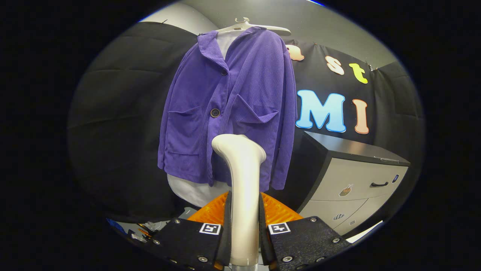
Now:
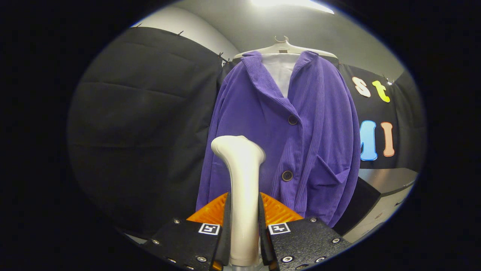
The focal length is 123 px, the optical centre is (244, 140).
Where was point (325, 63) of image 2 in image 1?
[270, 34]
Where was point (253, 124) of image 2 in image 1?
[197, 80]
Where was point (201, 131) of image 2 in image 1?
hidden
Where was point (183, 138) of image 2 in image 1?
[157, 108]
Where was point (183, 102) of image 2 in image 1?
[159, 76]
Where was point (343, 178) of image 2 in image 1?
[270, 118]
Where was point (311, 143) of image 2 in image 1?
[235, 88]
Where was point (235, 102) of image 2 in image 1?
[188, 67]
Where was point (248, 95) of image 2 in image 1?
[197, 61]
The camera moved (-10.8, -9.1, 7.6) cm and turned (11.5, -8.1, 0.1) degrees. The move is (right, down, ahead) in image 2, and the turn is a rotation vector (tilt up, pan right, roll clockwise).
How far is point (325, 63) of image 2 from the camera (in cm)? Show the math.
In image 1: (270, 34)
Lens distortion: too large to triangulate
Depth ≈ 21.9 cm
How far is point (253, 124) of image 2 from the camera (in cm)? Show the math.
In image 1: (197, 80)
Lens distortion: too large to triangulate
Depth ≈ 26.8 cm
